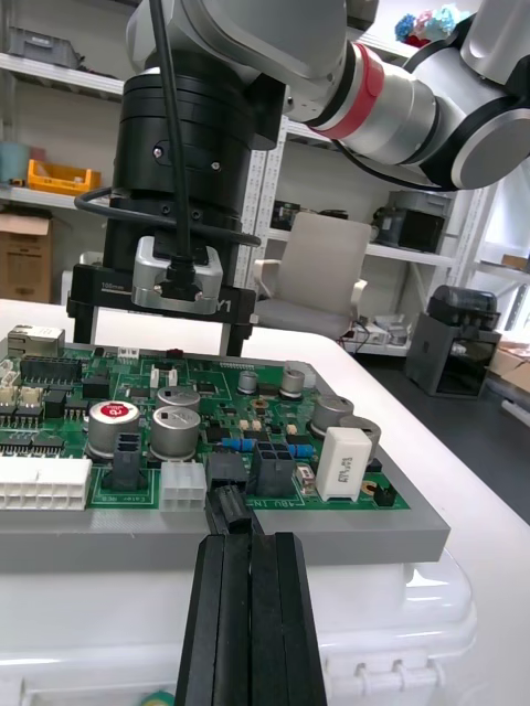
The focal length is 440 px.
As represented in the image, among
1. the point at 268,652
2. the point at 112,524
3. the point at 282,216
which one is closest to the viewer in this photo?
the point at 268,652

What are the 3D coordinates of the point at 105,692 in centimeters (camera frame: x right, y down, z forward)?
(-5.1, 11.2, 14.0)

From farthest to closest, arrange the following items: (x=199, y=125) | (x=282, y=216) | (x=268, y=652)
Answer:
(x=282, y=216)
(x=199, y=125)
(x=268, y=652)

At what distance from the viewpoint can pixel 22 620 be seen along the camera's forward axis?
0.131 metres

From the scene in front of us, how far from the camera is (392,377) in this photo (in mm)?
2987

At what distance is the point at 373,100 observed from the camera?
316 mm

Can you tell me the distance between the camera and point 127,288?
25.4cm

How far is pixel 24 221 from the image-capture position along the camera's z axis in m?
2.319

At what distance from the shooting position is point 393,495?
0.517ft

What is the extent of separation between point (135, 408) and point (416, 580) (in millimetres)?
129

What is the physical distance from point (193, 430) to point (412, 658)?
12.1 cm

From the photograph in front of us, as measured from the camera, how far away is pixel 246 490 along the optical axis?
153 millimetres

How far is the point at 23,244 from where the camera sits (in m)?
2.366

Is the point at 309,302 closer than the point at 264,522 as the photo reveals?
No

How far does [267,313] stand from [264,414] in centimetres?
202.7

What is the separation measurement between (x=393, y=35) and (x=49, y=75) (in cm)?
209.0

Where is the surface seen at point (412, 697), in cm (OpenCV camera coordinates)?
(5.7, 13.1, 16.2)

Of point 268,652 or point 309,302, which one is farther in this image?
point 309,302

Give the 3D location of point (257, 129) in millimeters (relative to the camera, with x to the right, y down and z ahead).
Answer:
(-2, -148, 287)

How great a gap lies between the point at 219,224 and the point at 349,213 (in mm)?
3170

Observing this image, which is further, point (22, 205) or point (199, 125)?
point (22, 205)

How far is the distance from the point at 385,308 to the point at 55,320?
3104 millimetres

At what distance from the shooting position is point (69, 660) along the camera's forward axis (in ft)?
0.445
